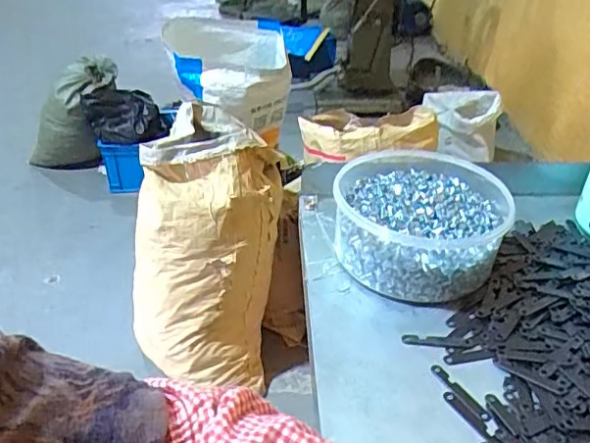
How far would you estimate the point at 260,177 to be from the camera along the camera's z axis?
1.25m

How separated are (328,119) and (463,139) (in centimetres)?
73.7

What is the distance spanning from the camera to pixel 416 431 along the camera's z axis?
0.35m

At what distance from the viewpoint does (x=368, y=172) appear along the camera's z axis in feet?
1.71

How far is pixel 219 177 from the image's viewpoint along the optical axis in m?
1.17

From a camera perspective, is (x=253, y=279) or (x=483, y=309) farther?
(x=253, y=279)

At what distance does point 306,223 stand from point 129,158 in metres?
1.64

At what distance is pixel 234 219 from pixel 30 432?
39.30 inches

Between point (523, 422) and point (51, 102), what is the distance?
1.99 m

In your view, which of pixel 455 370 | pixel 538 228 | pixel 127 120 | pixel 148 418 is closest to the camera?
pixel 148 418

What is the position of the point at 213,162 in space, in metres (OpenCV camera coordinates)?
(-0.174, -0.126, 1.176)

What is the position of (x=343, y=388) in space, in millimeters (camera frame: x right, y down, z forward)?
(33, 115, 379)

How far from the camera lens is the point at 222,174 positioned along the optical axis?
46.53 inches

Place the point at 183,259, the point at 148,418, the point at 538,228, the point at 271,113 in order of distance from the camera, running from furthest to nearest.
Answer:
1. the point at 271,113
2. the point at 183,259
3. the point at 538,228
4. the point at 148,418

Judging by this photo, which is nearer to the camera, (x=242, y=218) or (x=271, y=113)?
(x=242, y=218)

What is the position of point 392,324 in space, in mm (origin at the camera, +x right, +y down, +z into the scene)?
(76, 81, 431)

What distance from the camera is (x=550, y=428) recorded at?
0.35m

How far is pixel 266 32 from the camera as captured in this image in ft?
5.92

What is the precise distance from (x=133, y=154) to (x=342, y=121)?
88.4 centimetres

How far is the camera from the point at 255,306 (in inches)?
51.52

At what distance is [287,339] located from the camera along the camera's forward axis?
157.8cm

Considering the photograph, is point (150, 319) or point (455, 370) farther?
point (150, 319)

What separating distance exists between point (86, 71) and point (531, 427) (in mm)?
2053
